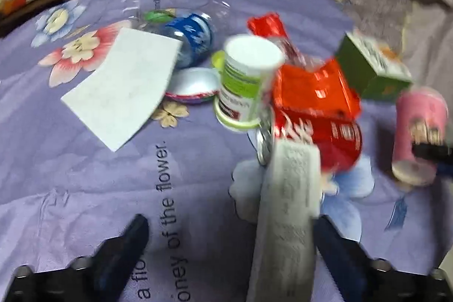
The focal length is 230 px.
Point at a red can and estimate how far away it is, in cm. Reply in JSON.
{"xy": [341, 139], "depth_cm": 18.5}
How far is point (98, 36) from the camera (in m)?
0.279
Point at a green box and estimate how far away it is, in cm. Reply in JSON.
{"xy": [370, 65], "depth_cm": 24.7}
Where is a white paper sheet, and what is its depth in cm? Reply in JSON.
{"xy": [125, 87], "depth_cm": 23.6}
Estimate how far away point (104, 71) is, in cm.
25.4
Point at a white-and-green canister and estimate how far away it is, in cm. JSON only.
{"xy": [248, 80], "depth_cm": 17.8}
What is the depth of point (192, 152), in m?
0.218
